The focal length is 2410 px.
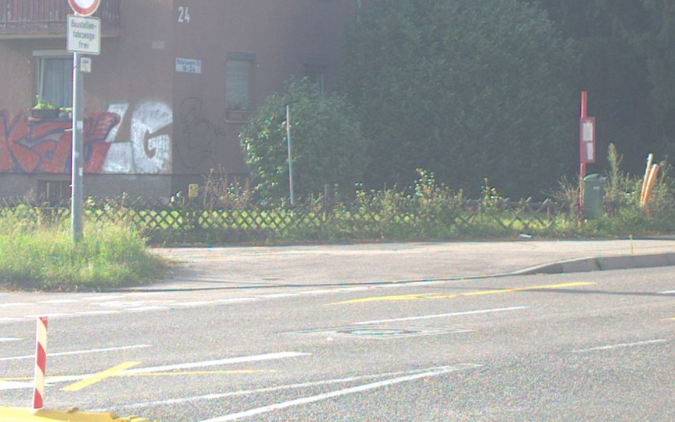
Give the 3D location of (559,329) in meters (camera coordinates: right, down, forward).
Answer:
(1.93, 1.02, 21.04)

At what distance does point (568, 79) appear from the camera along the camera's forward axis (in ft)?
165

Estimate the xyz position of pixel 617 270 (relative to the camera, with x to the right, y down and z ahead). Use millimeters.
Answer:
(3604, 767, 31245)

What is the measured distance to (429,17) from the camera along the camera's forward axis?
50.0m

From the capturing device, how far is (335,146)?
45826 mm

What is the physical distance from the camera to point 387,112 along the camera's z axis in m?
49.9

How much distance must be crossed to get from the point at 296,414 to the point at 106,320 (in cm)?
820

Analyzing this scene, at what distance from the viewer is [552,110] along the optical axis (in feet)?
163

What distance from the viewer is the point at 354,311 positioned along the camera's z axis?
23.3 metres

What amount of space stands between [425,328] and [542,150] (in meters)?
28.7

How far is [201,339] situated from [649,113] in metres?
34.9

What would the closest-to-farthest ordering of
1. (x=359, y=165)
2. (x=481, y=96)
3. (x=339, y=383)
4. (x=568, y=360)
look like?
(x=339, y=383), (x=568, y=360), (x=359, y=165), (x=481, y=96)

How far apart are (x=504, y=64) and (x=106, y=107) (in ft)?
26.8

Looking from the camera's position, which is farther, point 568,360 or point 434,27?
point 434,27

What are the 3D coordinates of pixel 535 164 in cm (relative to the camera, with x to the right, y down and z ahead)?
(402, -95, 4932)

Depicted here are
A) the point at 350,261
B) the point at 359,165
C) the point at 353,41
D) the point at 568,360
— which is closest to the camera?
the point at 568,360

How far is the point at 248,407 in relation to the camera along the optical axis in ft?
47.5

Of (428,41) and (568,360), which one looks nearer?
(568,360)

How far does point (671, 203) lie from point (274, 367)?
25757 millimetres

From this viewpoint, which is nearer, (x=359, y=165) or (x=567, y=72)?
(x=359, y=165)

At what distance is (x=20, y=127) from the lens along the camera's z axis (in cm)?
5007

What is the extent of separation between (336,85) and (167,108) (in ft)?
12.1

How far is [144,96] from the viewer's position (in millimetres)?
48661
